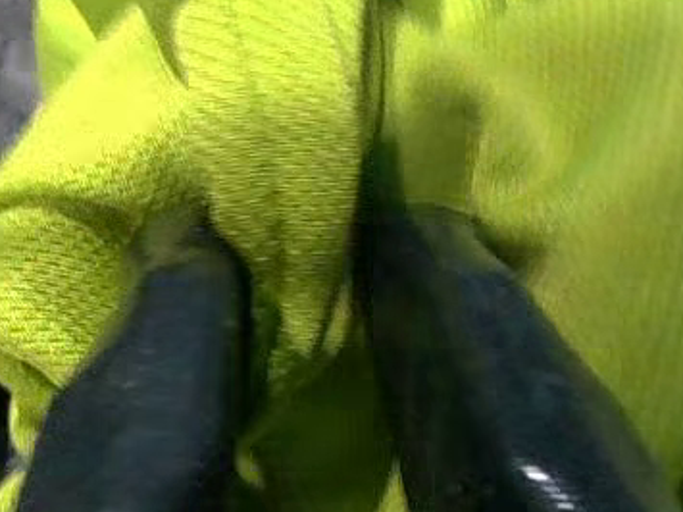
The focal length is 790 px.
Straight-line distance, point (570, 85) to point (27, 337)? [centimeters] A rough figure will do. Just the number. 7
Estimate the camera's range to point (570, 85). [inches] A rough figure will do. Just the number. 3
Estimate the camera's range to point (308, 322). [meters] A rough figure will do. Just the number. 0.08
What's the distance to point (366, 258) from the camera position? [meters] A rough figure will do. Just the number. 0.09
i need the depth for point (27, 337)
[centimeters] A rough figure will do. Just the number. 9
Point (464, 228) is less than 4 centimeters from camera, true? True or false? False
